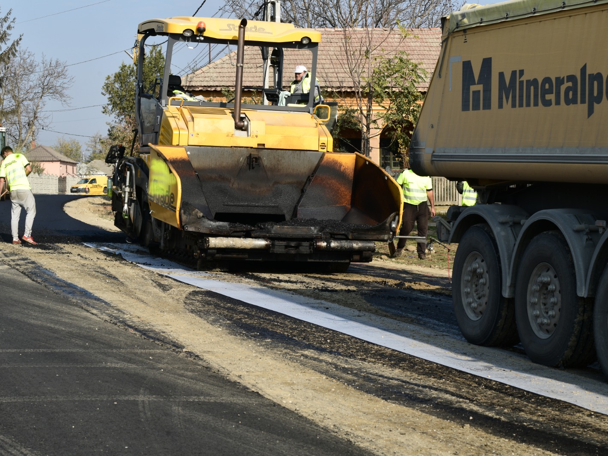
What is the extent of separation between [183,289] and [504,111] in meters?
4.49

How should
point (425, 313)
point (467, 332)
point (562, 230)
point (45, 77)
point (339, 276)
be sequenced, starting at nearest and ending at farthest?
1. point (562, 230)
2. point (467, 332)
3. point (425, 313)
4. point (339, 276)
5. point (45, 77)

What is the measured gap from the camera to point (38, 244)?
14.5 meters

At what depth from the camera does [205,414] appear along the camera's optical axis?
15.4 ft

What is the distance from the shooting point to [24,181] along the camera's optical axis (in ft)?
49.2

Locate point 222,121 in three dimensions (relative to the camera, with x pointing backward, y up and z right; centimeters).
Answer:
(-1195, 151, -115)

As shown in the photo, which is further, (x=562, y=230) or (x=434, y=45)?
(x=434, y=45)

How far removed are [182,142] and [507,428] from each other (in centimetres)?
803

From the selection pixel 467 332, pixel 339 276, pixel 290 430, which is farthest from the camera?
pixel 339 276

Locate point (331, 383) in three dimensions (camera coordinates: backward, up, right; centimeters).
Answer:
(-546, -100, 18)

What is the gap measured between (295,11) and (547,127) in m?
31.7

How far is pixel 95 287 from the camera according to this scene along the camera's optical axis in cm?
956

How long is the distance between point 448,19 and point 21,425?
16.6 ft

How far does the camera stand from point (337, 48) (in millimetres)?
29791

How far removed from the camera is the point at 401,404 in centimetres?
502

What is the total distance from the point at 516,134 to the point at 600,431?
2.75 m

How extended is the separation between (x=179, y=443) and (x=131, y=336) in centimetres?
279

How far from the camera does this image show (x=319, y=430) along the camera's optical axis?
14.6ft

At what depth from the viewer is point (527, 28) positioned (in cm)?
654

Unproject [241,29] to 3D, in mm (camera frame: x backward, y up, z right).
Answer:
(-11786, 2765, -875)

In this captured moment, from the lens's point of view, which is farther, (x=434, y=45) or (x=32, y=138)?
(x=32, y=138)

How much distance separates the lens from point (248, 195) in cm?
1199
